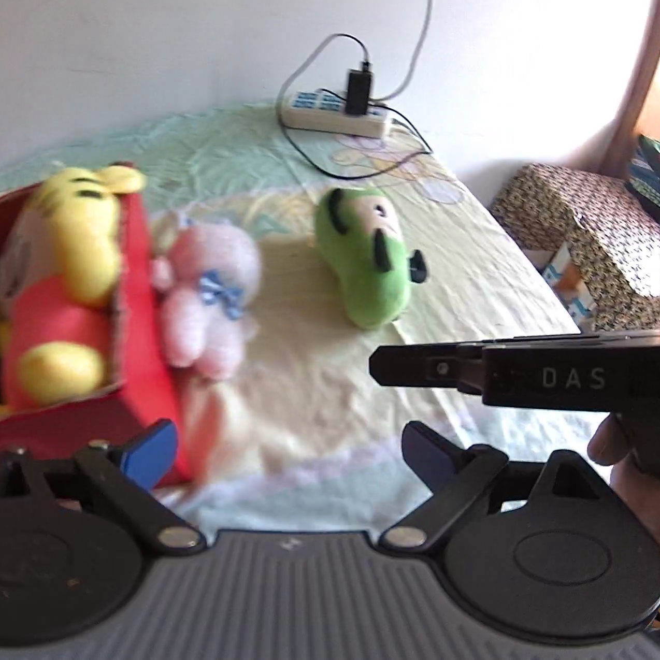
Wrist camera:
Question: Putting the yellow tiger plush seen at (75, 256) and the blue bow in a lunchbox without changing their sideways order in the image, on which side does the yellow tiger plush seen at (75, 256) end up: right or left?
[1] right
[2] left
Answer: 2

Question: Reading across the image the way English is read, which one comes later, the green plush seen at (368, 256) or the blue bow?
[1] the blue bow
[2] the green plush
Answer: 2

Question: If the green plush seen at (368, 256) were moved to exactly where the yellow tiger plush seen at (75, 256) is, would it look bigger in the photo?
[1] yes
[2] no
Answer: 1

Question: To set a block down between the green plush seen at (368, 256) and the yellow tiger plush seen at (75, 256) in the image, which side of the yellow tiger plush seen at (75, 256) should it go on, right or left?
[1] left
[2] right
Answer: 2

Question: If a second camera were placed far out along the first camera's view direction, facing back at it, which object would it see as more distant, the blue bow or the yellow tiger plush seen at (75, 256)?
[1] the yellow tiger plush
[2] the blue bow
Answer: 1

